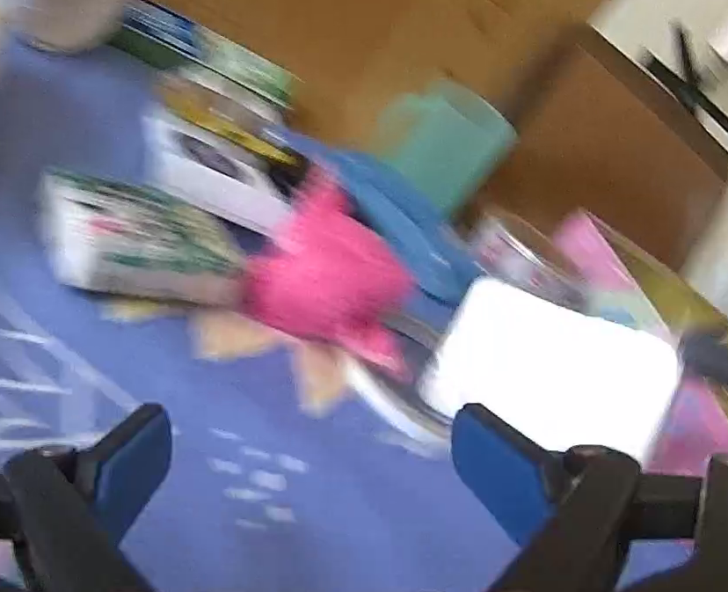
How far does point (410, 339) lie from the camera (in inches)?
13.06

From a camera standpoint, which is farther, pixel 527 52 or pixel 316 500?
pixel 527 52

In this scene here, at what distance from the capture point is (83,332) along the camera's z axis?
7.73 inches

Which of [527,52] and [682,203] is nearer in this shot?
[527,52]

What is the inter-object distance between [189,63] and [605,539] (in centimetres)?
45.0

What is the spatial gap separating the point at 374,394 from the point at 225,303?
7.2 centimetres

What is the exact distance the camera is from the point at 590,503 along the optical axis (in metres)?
0.084

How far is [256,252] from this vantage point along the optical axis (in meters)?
0.304

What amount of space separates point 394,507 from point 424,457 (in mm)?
38

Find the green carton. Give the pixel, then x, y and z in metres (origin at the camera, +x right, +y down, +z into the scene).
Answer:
(130, 235), at (-0.081, -0.021, 0.217)

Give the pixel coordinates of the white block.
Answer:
(556,371)

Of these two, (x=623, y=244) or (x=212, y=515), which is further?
(x=623, y=244)

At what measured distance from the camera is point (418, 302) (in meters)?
0.375

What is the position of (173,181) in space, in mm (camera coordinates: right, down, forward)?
(-80, -48, 264)

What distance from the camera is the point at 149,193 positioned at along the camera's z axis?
0.806 ft

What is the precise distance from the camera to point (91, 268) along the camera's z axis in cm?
20.6

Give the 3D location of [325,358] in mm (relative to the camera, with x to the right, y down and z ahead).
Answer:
(-16, 26, 273)

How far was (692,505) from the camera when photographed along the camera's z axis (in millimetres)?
87

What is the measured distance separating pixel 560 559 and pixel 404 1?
21.84 inches
